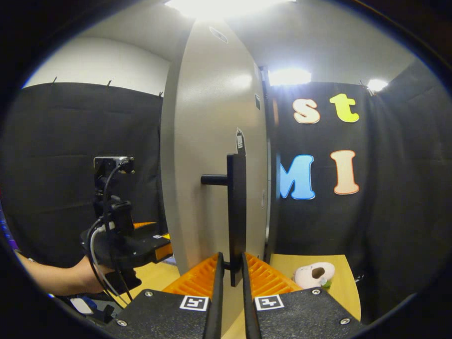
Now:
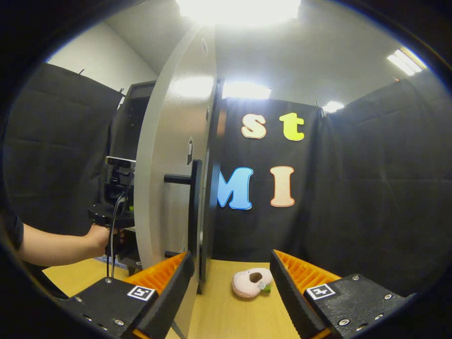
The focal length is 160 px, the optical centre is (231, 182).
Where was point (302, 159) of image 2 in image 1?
[361, 141]
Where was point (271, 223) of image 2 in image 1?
[335, 213]
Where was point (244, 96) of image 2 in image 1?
[289, 82]
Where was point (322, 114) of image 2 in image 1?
[370, 93]
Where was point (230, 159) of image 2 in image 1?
[288, 147]
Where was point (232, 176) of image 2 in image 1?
[292, 165]
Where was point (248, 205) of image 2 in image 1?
[311, 194]
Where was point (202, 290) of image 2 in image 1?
hidden
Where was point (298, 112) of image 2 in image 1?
[347, 93]
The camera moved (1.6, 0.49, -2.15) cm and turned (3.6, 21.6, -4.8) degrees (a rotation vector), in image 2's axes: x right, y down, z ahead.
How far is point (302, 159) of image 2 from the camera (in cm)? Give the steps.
Match in image 1: (361, 141)
Lens distortion: too large to triangulate
Depth ≈ 99.2 cm
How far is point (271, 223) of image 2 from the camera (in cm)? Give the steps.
Match in image 1: (335, 213)
Lens distortion: too large to triangulate
Depth ≈ 90.8 cm
